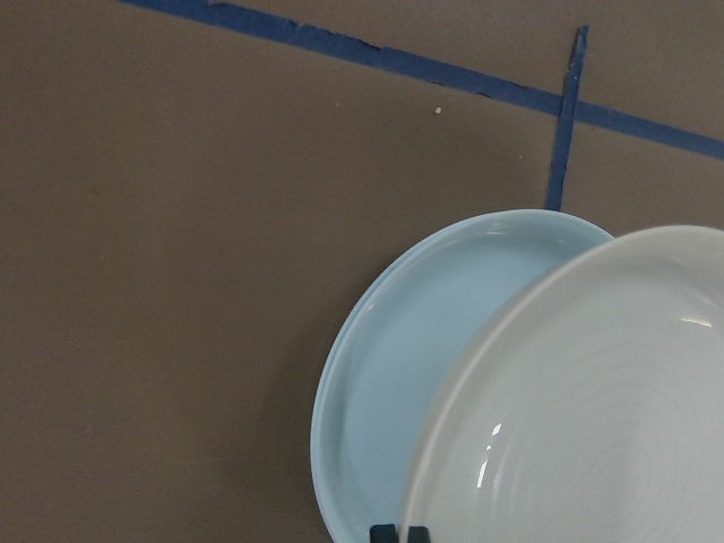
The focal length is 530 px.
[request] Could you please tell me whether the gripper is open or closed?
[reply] The gripper looks closed on the rim of the white dish, with one dark fingertip on each side of it.
[request] Depth reading at point [513, 86]? Measure in cm.
[reply] 24.6 centimeters
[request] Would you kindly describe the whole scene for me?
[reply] A white dish with faint circular rings is at the lower right, with its rim between two dark gripper tips. It partly covers a smooth pale blue plate on a brown surface. Strips of blue tape cross near the top right, and there are a few tiny light specks on the surface.
[request] Which of these is closer to the viewer: the smooth pale blue plate located at [396, 375] or point [712, 128]?
[reply] The smooth pale blue plate located at [396, 375]
[request] Point [208, 31] is how far from the camera? Measure in cm.
[reply] 19.9 centimeters
[request] How far back from the lens is point [569, 128]? Measure in cm.
[reply] 25.9 centimeters
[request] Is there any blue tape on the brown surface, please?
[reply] Yes, there is.
